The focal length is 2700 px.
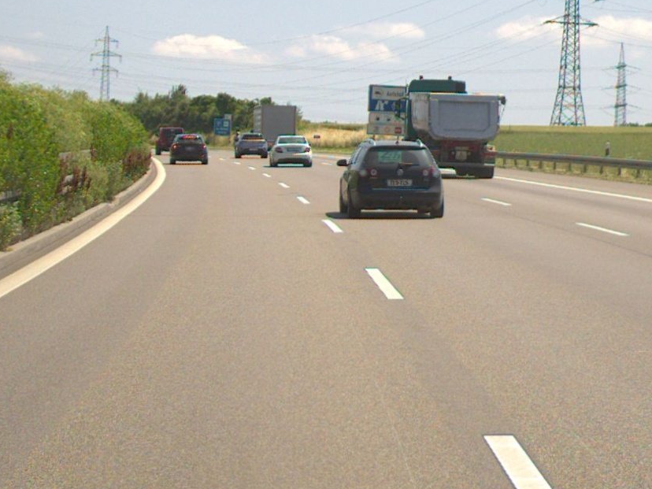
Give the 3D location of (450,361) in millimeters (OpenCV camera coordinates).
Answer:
(828, 772, 18043)

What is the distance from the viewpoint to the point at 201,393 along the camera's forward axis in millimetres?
15779

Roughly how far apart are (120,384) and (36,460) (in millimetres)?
3784

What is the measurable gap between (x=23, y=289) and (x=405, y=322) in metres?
5.78

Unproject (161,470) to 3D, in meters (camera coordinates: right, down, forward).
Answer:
(-0.74, 1.01, 12.23)

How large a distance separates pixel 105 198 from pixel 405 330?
28.1 metres

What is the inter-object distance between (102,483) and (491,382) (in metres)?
5.03

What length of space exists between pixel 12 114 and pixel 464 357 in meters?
15.5

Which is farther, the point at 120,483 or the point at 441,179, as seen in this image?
the point at 441,179

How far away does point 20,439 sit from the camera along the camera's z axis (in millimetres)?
13599

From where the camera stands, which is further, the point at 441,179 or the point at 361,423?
the point at 441,179

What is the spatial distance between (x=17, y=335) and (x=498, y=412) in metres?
6.45

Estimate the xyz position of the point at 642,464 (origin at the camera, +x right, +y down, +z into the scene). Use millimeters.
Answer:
(1461, 1009, 12430)

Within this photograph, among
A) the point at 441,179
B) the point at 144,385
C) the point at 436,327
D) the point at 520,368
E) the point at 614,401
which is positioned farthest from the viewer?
the point at 441,179

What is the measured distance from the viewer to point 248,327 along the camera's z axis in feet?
69.9

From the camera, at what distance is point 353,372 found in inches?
683

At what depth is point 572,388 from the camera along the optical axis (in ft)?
52.9

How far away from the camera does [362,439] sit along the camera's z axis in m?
13.6

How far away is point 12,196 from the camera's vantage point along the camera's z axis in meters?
32.0

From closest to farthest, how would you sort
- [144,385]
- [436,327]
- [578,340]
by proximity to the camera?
1. [144,385]
2. [578,340]
3. [436,327]

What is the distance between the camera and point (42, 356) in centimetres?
1841

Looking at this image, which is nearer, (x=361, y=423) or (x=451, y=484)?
(x=451, y=484)

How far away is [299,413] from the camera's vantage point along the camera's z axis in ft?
48.4
